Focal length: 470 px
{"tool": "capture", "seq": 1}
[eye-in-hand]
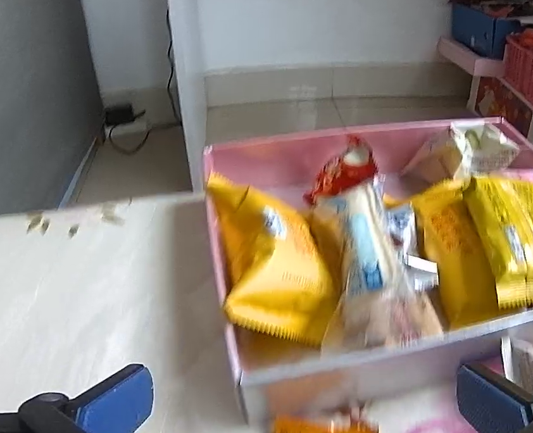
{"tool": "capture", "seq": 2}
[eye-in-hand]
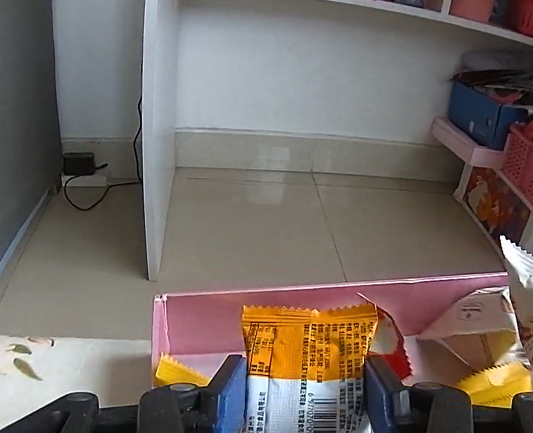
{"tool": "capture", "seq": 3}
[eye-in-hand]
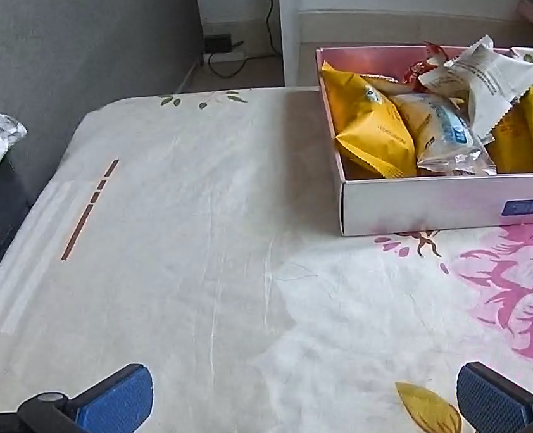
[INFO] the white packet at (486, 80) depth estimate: 302 mm
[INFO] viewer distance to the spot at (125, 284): 295 mm
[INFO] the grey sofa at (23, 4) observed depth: 446 mm
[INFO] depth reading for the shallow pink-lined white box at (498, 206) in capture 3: 281 mm
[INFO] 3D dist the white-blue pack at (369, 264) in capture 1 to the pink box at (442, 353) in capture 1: 57 mm
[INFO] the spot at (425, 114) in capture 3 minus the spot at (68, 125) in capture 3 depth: -247 mm
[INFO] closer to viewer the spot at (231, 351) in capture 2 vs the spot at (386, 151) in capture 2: the spot at (231, 351) in capture 2
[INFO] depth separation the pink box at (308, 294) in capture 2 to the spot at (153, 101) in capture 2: 378 mm
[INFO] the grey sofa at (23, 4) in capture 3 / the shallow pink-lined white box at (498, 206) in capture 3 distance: 516 mm
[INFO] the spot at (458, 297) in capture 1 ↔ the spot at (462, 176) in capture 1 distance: 117 mm
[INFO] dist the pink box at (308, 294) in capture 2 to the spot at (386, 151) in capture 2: 952 mm
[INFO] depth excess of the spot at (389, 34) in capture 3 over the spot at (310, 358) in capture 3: 957 mm
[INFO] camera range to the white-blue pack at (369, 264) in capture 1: 230 mm
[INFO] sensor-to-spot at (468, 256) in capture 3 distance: 283 mm
